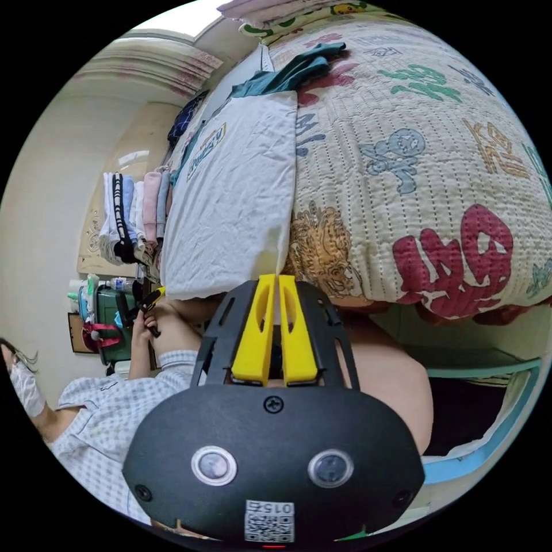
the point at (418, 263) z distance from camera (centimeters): 10
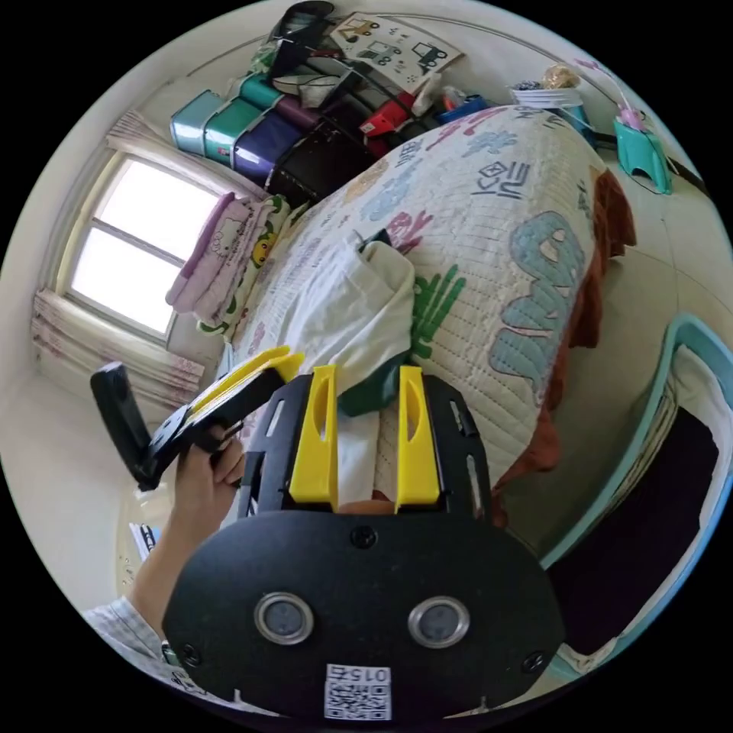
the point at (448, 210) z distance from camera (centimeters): 22
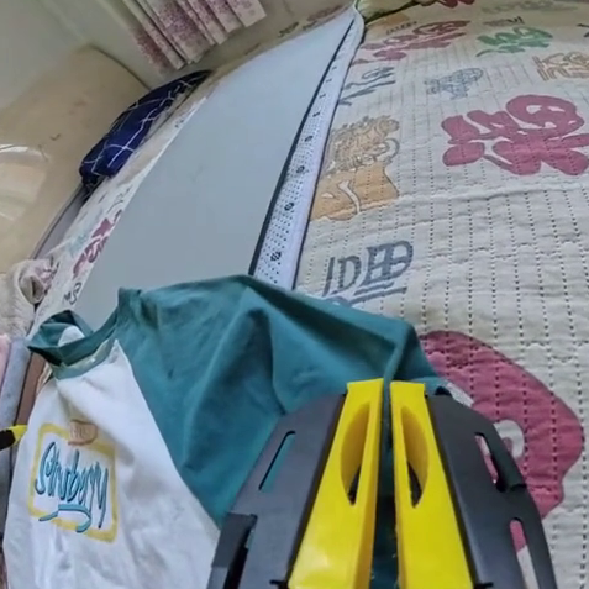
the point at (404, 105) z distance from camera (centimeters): 35
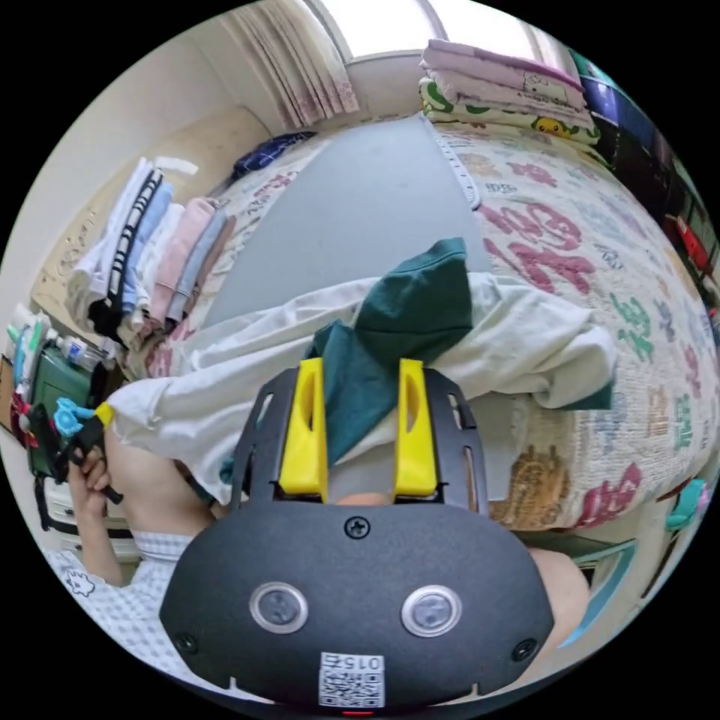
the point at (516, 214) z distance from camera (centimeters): 23
